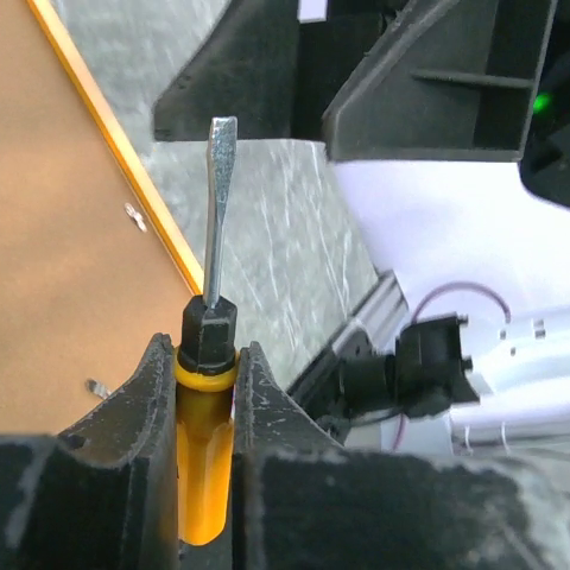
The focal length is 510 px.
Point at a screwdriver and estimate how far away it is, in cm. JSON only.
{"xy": [206, 353], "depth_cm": 12.2}
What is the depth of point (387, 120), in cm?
13.7
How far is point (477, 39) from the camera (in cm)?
15.7
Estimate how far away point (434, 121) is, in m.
0.151
